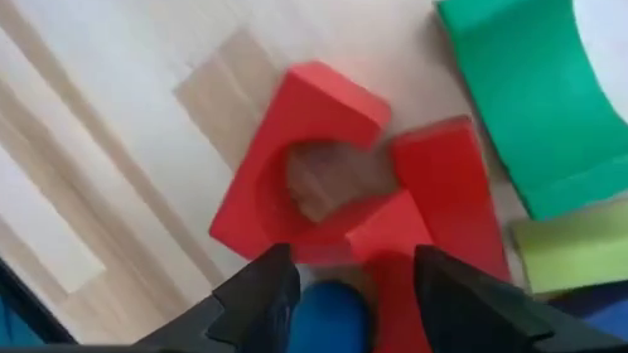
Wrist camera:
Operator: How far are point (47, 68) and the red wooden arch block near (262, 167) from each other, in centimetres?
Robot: Around 10.5 cm, point to point.
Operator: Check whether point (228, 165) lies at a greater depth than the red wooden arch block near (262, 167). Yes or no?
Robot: yes
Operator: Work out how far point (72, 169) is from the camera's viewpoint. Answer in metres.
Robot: It's 0.172 m away.
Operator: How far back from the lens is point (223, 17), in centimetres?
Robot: Approximately 13.4 cm.
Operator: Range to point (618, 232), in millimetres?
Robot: Looks like 106 mm.
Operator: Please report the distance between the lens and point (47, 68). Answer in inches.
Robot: It's roughly 6.3 in from the lens.
